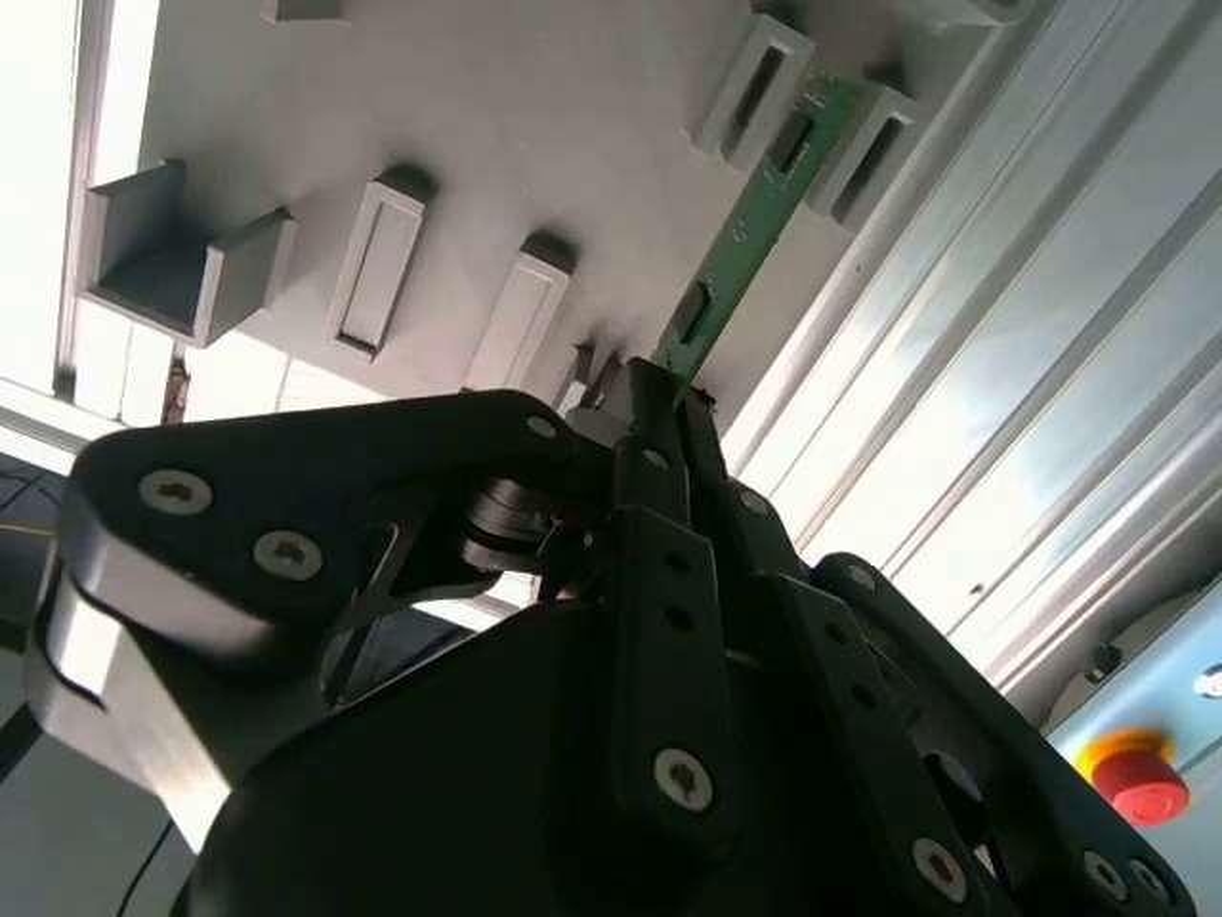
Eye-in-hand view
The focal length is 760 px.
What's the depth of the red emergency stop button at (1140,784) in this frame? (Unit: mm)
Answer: 272
